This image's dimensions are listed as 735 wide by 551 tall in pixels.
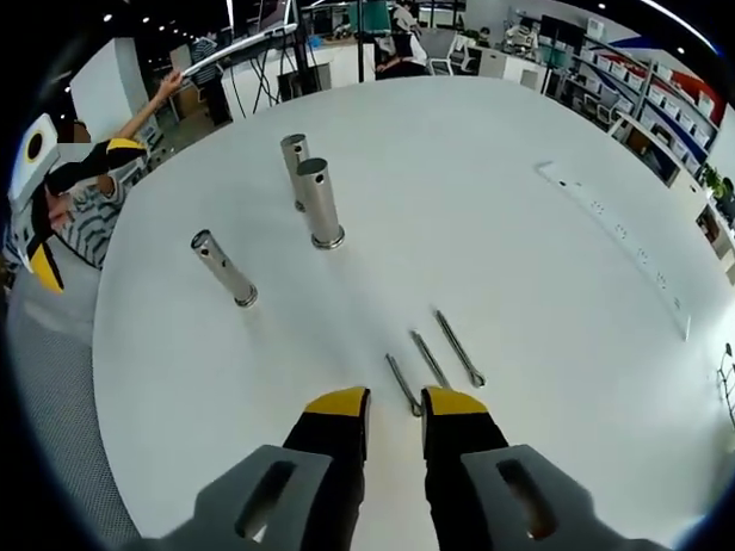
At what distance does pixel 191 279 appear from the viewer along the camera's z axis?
6.99 inches

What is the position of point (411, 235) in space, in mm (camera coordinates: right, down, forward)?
(32, -30, 186)

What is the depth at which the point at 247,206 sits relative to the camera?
22.1 cm

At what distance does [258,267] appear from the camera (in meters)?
0.179

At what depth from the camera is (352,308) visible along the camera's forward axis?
0.156m

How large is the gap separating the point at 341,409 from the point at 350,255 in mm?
114

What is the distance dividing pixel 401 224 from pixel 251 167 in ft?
0.674

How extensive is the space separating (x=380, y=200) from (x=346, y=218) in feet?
0.112

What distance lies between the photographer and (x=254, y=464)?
0.051m

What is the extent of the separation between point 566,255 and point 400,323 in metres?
0.159

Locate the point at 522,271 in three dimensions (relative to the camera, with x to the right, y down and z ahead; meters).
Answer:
(0.114, -0.003, 0.162)

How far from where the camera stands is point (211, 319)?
15.7cm

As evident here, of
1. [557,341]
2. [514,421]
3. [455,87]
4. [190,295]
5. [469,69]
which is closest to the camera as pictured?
[514,421]

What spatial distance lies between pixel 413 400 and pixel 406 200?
0.514 ft

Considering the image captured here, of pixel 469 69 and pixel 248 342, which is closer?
pixel 248 342

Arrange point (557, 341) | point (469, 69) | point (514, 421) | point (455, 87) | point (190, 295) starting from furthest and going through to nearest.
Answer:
point (469, 69)
point (455, 87)
point (190, 295)
point (557, 341)
point (514, 421)

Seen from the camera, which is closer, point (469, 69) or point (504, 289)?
point (504, 289)

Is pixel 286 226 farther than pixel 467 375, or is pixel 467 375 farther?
pixel 286 226

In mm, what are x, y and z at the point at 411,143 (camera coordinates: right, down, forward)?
(50, -156, 267)

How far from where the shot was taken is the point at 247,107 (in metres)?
1.450

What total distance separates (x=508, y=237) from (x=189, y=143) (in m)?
3.652

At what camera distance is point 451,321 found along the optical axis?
0.480ft

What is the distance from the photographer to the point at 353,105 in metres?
0.360
